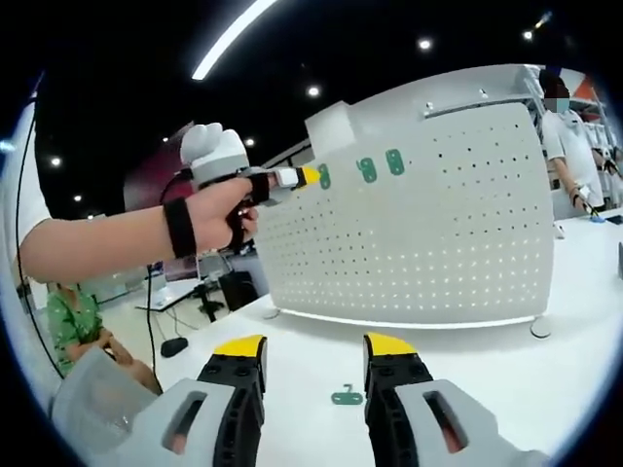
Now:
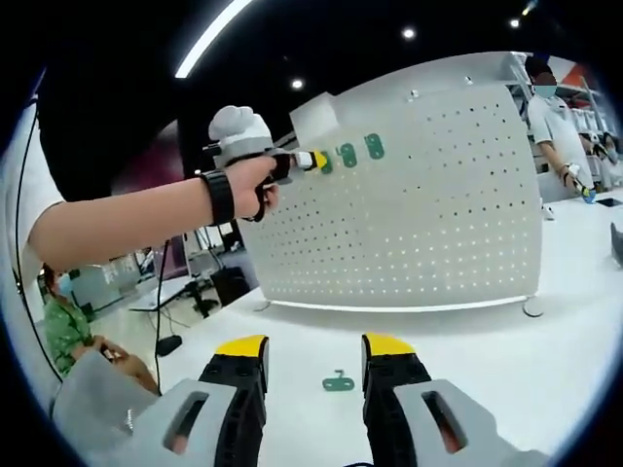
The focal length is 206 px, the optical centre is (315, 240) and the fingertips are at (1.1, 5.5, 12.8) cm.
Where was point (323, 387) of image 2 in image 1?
[332, 401]
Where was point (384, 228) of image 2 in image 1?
[395, 244]
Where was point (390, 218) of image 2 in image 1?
[403, 234]
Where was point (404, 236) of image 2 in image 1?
[419, 253]
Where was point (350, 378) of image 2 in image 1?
[359, 393]
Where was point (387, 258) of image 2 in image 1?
[402, 274]
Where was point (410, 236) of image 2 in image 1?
[425, 254]
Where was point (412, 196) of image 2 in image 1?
[428, 213]
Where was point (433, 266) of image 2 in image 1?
[446, 283]
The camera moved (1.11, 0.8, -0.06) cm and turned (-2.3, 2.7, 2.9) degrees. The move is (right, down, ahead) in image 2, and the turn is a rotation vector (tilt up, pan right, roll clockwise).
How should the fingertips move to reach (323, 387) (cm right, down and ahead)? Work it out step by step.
Match in image 1: (332, 401)
Lens distortion: too large to triangulate
Depth by eye ≈ 23.5 cm
Right of the camera ≈ 1.2 cm
Down from the camera ≈ 20.6 cm
Offset = (right, down, depth) - fingertips = (1.2, 20.6, 23.5) - (1.1, 5.5, 12.8) = (0.1, 15.1, 10.7) cm
Between the fingers? no
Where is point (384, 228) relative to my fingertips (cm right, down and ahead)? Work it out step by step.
Match in image 1: (395, 244)
Lens distortion: small
Corrected for the turn = (395, 244) rotated by (2.3, -2.7, -2.9) degrees = (384, 232)
Parallax in y = 232 - 228 = 4 px, too small to triangulate
Depth by eye ≈ 34.7 cm
Right of the camera ≈ 12.1 cm
Down from the camera ≈ -2.3 cm
Offset = (right, down, depth) - fingertips = (12.1, -2.3, 34.7) - (1.1, 5.5, 12.8) = (11.0, -7.8, 21.9) cm
Between the fingers? no
